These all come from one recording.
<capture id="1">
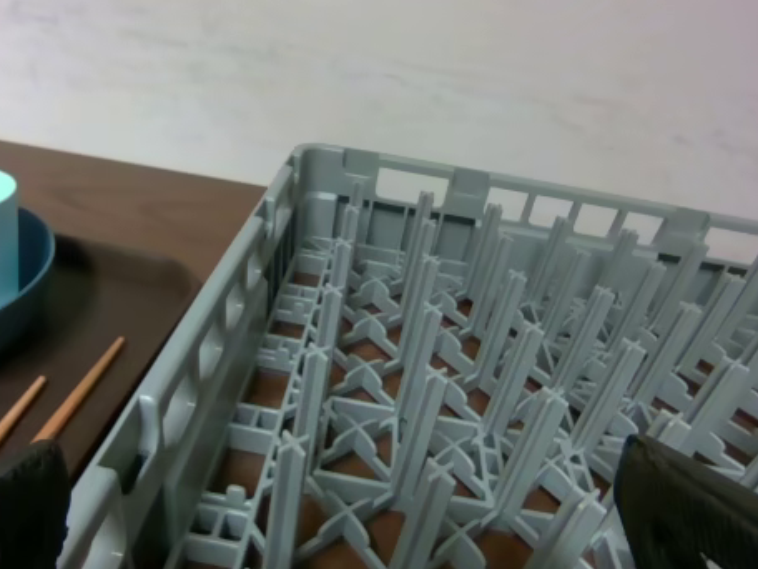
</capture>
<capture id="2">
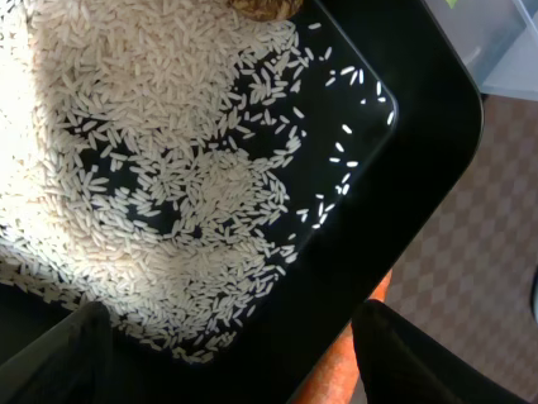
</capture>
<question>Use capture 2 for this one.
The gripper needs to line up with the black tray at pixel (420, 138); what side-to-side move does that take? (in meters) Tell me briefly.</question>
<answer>Maybe 0.091 metres to the right.</answer>
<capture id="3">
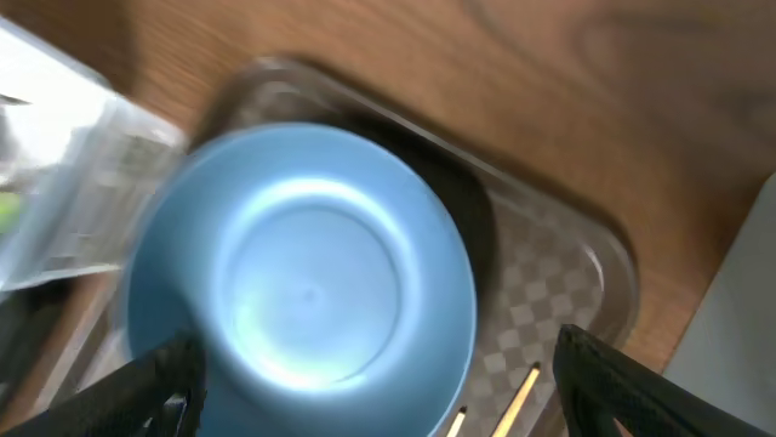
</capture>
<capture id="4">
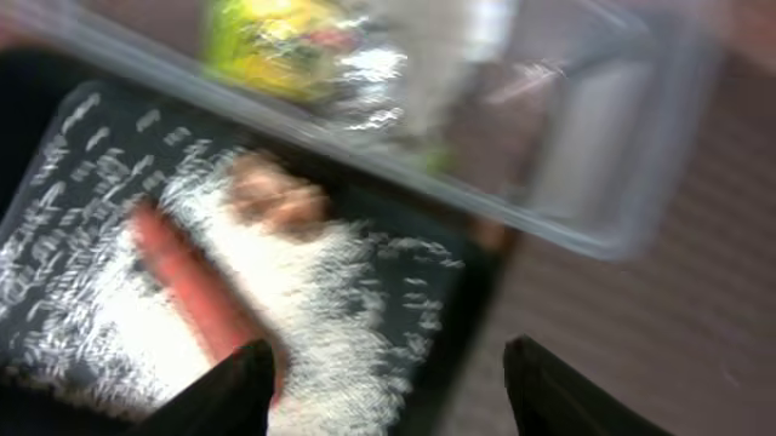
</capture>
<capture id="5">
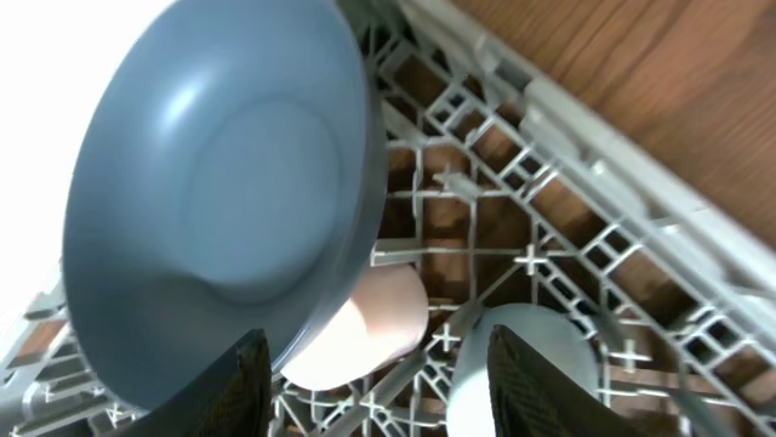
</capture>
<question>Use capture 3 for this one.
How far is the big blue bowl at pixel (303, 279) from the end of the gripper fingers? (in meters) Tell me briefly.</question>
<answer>0.174 metres, roughly.</answer>
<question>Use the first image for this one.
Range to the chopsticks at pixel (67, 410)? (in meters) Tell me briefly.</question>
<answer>Roughly 0.296 metres.</answer>
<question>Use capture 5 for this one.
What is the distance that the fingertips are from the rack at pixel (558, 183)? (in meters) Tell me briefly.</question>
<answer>Around 0.196 metres, I'd say.</answer>
